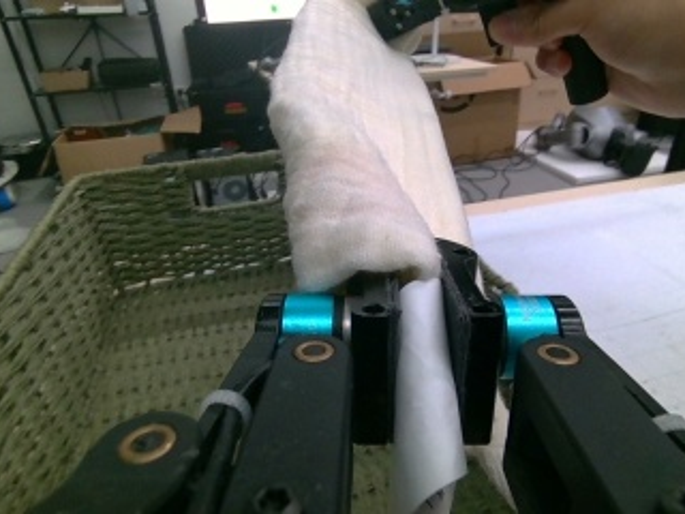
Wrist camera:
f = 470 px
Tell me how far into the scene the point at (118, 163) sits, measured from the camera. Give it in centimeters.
The point at (118, 163) sits about 238.1 cm away.
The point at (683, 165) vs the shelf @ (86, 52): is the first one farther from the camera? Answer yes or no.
no
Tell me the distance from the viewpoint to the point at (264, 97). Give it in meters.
Maybe 2.750 m.
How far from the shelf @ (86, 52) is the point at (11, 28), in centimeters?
They're about 35.9 cm apart.
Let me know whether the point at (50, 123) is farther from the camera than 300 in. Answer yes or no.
no
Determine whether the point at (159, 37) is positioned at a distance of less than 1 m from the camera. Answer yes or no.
no
